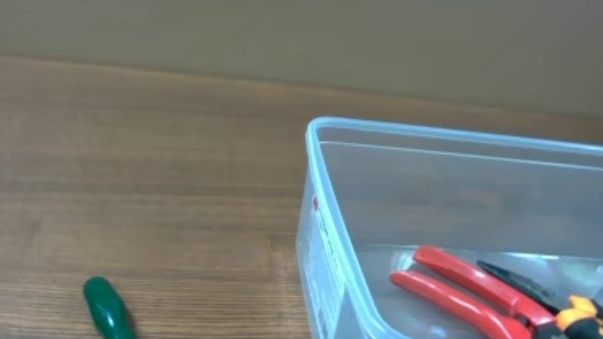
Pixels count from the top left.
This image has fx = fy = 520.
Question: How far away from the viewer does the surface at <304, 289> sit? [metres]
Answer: Estimated at 0.339 metres.

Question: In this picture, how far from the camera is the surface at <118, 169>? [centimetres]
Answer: Roughly 41.3 centimetres from the viewpoint.

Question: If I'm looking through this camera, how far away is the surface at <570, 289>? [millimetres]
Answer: The depth is 397 millimetres.

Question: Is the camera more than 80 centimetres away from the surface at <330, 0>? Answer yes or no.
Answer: no

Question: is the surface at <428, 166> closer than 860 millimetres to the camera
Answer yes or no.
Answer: yes

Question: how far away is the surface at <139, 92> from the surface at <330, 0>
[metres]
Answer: I'd say 0.230 metres.

